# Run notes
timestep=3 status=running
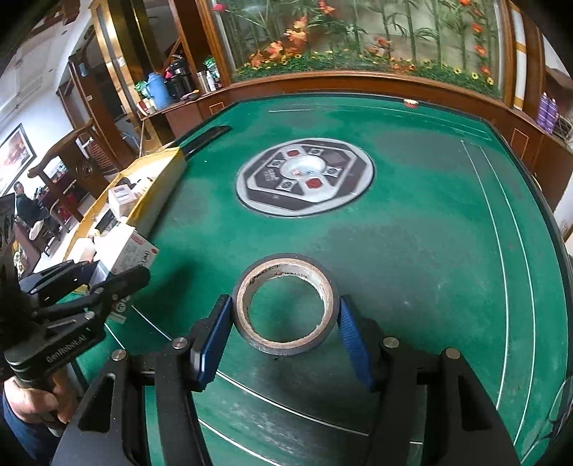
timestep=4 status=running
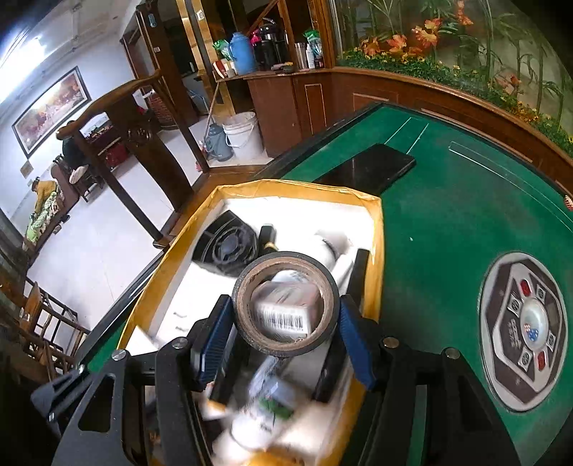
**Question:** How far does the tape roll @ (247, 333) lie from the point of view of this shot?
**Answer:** 103 mm

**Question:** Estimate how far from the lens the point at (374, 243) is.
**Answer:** 175 mm

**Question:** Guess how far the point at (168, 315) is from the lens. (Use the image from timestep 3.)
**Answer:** 185 mm

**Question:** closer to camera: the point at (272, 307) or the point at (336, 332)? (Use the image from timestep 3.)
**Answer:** The point at (336, 332)

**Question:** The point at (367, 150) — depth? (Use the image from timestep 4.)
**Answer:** 305 mm

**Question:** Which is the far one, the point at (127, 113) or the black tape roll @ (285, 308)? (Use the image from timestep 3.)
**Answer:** The point at (127, 113)

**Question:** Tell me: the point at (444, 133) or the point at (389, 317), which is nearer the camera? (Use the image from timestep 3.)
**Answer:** The point at (389, 317)

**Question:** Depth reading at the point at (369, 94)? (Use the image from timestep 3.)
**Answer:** 477 mm

